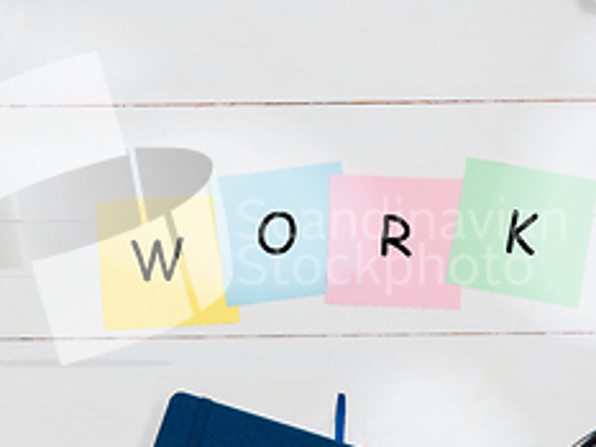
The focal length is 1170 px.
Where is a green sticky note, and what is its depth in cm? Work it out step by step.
Position in the image: (523, 233)
Edge pixels: (456, 215), (587, 249)
Size in pixels = sqrt((587 - 456)^2 + (249 - 215)^2) = 135 px
Physical size: about 8.1 cm
Depth = focal length * physical size / size in pixels = 1170 * 8.1 / 135 = 70.2 cm
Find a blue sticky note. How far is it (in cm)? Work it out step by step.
Position in the image: (274, 233)
Edge pixels: (257, 302), (290, 169)
Size in pixels = sqrt((290 - 257)^2 + (302 - 169)^2) = 137 px
Physical size: about 8.2 cm
Depth = focal length * physical size / size in pixels = 1170 * 8.2 / 137 = 70.0 cm
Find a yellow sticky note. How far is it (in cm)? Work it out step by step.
Position in the image: (159, 264)
Edge pixels: (124, 203), (198, 325)
Size in pixels = sqrt((198 - 124)^2 + (325 - 203)^2) = 143 px
Physical size: about 8.6 cm
Depth = focal length * physical size / size in pixels = 1170 * 8.6 / 143 = 70.4 cm
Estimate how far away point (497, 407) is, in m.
0.692
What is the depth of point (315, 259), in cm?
70.2
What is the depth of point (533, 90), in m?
0.713
